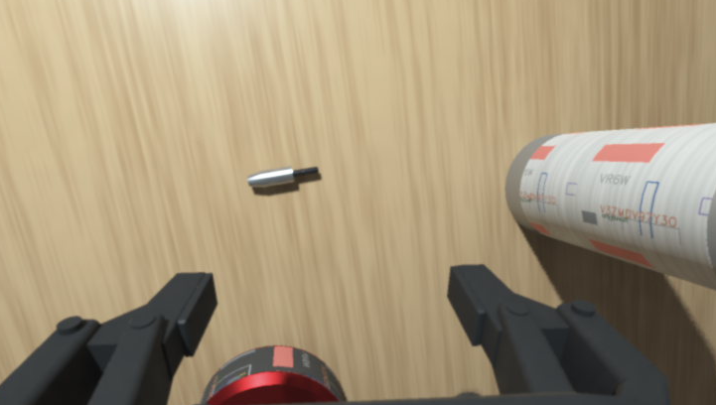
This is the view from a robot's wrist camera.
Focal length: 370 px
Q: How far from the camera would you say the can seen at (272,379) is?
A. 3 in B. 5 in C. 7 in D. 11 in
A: C
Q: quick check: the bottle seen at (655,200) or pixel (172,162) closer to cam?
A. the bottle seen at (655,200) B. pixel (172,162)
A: A
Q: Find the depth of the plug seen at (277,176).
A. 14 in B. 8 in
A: B
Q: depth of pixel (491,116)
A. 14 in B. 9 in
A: B
